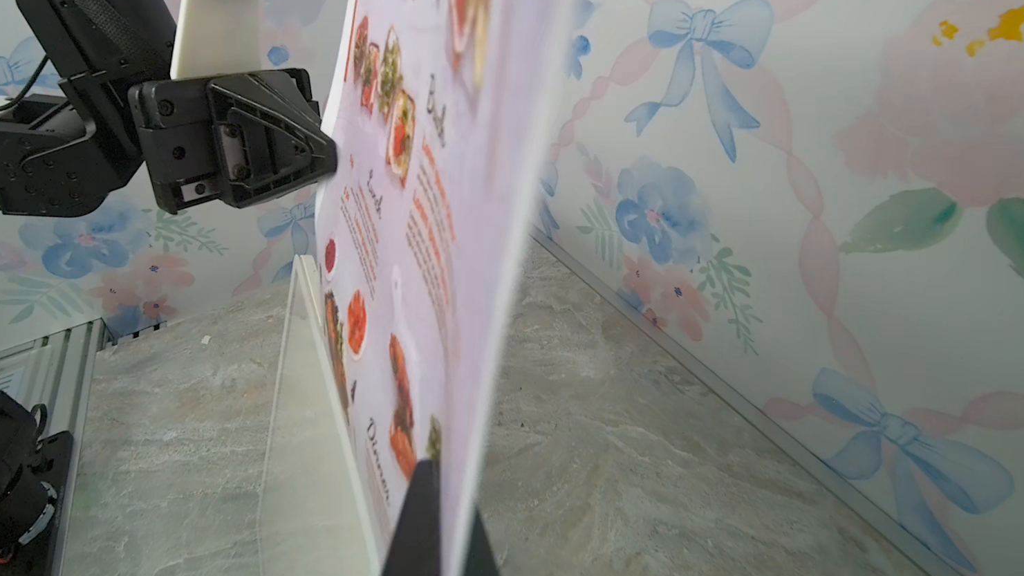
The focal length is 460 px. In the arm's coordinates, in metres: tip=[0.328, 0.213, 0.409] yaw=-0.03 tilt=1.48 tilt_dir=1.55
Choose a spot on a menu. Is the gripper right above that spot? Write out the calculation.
Menu: pixel (407, 159)
Spot straight below the gripper: (457, 486)
Gap right in the image ≈ -0.014 m
Gap up in the image ≈ 0.069 m
Image right, in the arm's axes = (cos(yaw), sin(yaw)) = (cos(-0.03), sin(-0.03)) = (1.000, -0.030)
Image up, in the arm's axes = (-sin(yaw), cos(yaw)) = (0.030, 1.000)
Move = gap right × image right + gap up × image up = -0.014 × (1.000, -0.030) + 0.069 × (0.030, 1.000) = (-0.012, 0.069) m
New position = tip + move = (0.328, 0.213) + (-0.012, 0.069) = (0.316, 0.282) m
Length of the move = √((-0.012)² + 0.069²) = 0.070 m
Lined up (within 0.02 m)? 0.070 ≥ 0.02, so no
